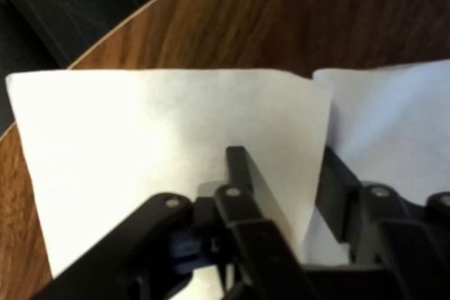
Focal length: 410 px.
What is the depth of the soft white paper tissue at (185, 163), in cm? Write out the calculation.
Physical size: about 12.1 cm
Endpoints: (30, 175), (322, 154)
Size in the image = sqrt((322 - 30)^2 + (175 - 154)^2) = 293 px
Depth = focal length * physical size / size in the image = 410 * 12.1 / 293 = 16.9 cm
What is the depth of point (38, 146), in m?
0.17
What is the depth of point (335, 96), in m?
0.15
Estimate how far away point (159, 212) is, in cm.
11.4
